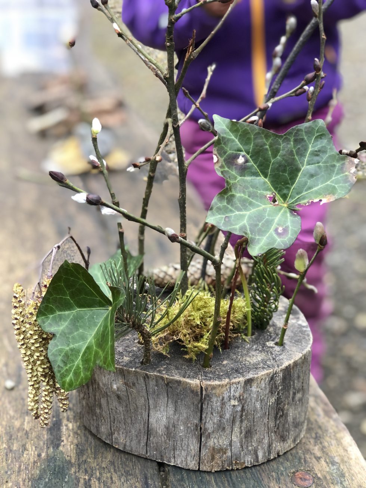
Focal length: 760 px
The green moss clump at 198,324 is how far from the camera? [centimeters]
45.3
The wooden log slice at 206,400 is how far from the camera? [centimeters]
43.4
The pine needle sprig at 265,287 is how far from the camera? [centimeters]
46.5
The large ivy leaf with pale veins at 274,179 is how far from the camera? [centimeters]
40.5
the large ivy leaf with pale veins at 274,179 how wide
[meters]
0.075
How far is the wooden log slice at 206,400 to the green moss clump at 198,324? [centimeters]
4.5
